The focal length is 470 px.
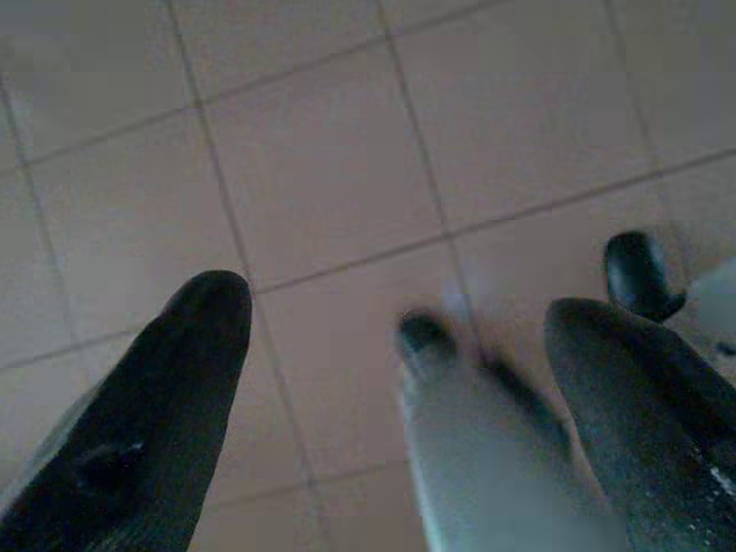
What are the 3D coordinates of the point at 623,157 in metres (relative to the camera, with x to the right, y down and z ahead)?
(0.350, -0.162, 0.635)

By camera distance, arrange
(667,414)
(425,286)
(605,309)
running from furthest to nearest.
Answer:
(425,286) > (605,309) > (667,414)

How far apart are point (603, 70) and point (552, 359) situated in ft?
2.22

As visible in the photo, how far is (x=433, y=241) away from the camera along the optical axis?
0.67 m

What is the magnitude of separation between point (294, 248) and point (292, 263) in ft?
0.07

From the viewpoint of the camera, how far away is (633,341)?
0.07 metres

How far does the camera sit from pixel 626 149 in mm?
634

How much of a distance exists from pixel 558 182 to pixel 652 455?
2.099 ft

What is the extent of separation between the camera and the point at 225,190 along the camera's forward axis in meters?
0.71

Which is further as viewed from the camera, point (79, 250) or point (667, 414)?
point (79, 250)

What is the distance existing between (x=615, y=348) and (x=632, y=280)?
0.61 meters

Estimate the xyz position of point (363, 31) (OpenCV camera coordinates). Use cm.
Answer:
(-0.6, -35.8, 67.8)

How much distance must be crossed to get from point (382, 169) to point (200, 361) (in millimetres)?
627

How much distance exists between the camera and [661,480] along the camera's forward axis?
0.07m

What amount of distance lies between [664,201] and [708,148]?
0.09 meters

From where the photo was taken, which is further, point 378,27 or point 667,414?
point 378,27

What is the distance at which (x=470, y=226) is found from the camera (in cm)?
66.2

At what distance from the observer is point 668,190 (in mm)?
628

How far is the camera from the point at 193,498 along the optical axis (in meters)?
0.07

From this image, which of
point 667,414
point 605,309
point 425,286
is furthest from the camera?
point 425,286

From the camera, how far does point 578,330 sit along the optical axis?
9.0 cm

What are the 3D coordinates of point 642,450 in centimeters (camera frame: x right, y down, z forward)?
(4.1, 2.6, 6.9)
